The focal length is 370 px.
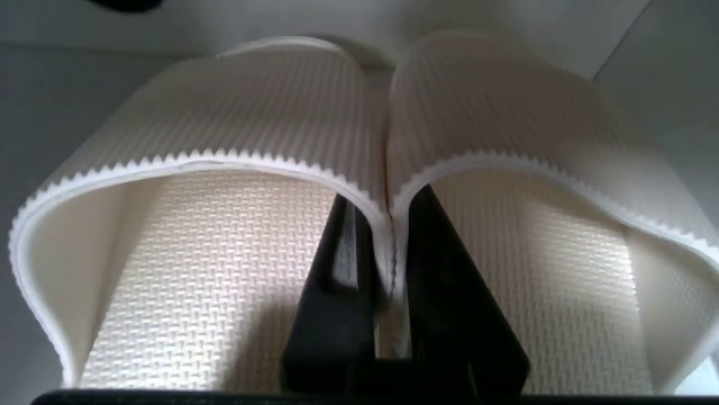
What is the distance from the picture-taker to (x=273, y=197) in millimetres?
126

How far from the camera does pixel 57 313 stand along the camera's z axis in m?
0.098

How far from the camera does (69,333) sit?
0.101 meters

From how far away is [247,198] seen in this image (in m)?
0.125

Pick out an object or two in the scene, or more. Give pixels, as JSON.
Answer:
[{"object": "slippers", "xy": [226, 169]}]

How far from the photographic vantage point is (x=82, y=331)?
0.105 meters

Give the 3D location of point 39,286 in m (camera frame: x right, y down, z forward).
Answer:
(-0.080, 0.022, 0.093)

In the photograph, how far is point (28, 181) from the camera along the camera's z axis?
16.3 cm

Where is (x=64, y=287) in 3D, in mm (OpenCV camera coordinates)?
(-80, 24, 100)

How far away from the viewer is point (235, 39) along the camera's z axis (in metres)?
0.187

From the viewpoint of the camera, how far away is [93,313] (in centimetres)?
11.0
